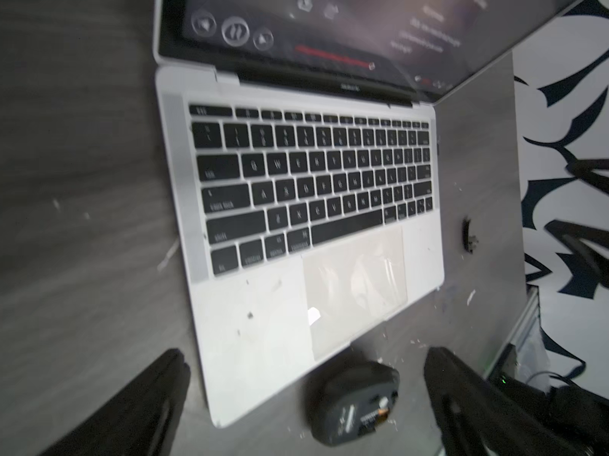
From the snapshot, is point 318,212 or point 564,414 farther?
point 564,414

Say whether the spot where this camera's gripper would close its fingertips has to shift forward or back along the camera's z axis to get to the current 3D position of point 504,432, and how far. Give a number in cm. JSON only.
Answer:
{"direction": "back", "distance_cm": 3.5}

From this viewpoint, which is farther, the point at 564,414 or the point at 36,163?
the point at 564,414

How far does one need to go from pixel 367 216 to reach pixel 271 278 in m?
0.114

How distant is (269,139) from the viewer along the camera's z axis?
7.04 inches

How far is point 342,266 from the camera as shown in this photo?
23.2 cm

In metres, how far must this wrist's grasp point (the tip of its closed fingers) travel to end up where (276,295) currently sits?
0.097

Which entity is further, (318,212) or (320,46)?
(318,212)

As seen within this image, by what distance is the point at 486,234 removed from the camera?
45.0cm

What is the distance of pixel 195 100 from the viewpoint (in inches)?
5.82

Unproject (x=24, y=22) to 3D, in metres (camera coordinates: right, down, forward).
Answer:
(-0.123, -0.085, 0.108)

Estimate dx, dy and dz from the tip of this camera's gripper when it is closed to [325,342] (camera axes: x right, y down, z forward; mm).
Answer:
(19, 46, 128)

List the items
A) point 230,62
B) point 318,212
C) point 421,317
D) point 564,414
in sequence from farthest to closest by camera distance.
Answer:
point 564,414, point 421,317, point 318,212, point 230,62

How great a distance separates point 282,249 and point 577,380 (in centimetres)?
90.4

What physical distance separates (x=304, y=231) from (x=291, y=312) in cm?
6.0

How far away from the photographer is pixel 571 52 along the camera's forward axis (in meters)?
0.489

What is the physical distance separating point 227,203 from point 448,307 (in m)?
0.358

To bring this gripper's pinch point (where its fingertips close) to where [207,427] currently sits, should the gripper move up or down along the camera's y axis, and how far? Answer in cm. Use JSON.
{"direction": "down", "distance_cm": 7.4}

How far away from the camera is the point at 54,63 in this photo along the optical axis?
11.5 cm

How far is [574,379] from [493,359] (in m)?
0.384

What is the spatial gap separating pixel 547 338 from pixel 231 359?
0.860 m

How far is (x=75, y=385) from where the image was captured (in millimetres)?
129

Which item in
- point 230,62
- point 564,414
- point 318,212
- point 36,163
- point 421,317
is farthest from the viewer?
point 564,414

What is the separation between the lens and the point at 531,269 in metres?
0.652

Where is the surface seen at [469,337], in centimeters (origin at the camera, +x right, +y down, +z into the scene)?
(26.7, 16.5, 42.2)

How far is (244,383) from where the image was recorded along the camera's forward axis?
0.593ft

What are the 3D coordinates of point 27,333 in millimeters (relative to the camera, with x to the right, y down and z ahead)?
(-127, 45, 117)
